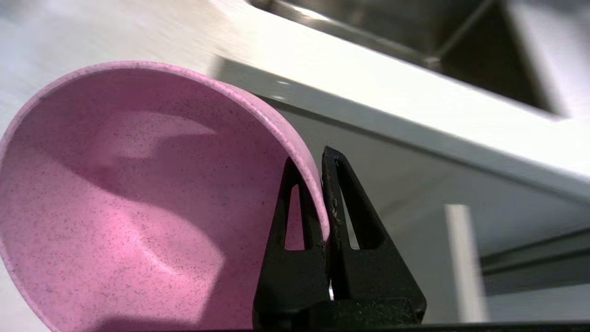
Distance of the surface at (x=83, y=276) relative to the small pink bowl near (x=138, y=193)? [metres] 0.047
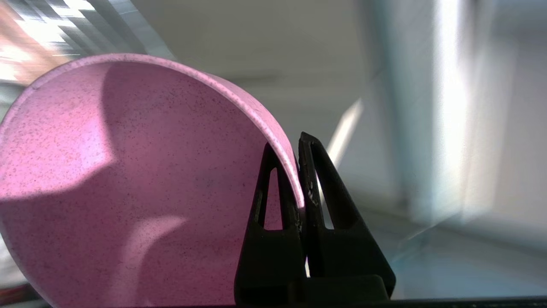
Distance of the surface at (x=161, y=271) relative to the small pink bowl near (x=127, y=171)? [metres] 0.063
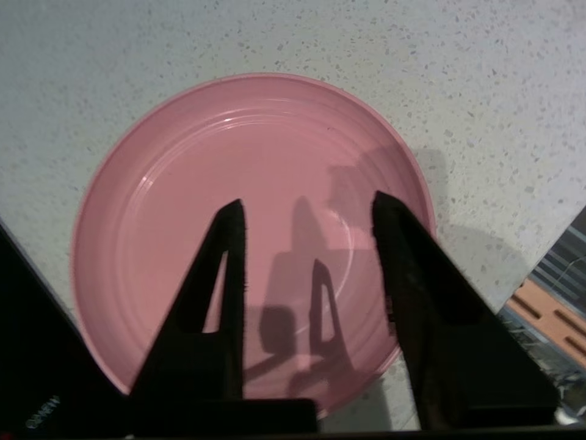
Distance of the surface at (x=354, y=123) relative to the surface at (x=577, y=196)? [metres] 0.131
